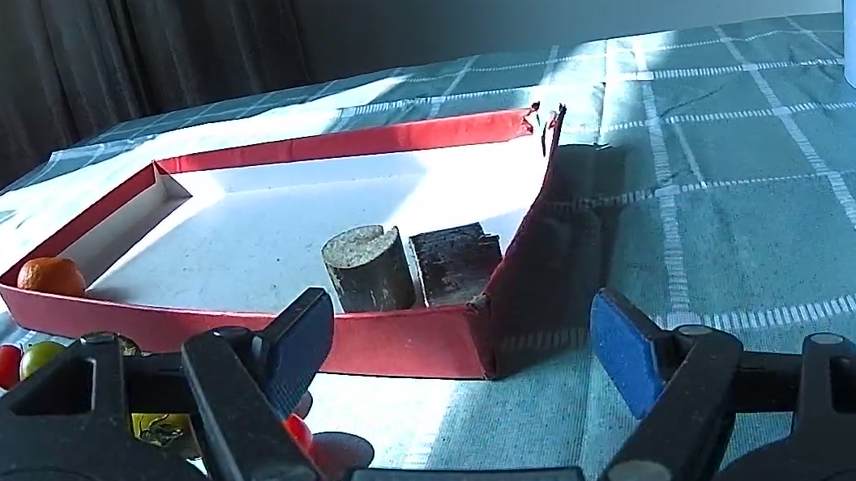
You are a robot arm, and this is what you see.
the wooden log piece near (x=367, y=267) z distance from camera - 24.3 cm.
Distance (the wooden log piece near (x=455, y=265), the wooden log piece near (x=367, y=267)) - 3.6 cm.
